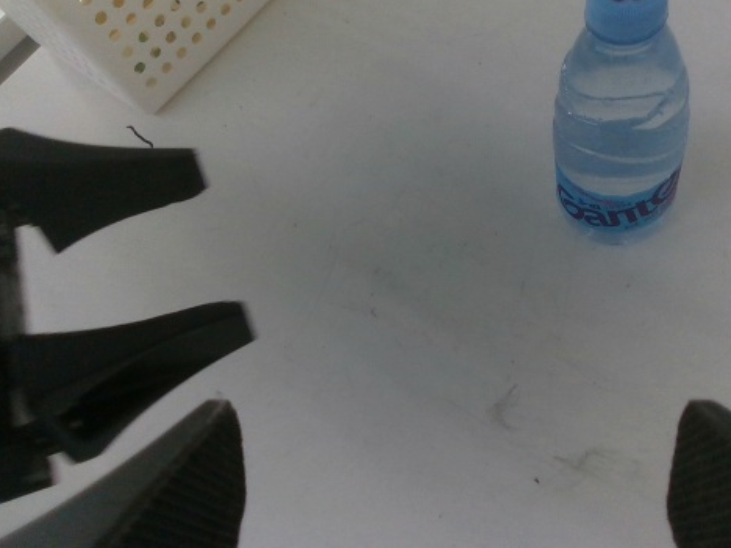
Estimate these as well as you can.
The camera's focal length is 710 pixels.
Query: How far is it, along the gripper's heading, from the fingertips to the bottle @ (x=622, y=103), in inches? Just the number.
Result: 8.1
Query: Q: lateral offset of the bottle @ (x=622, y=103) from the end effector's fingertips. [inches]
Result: right 3.1
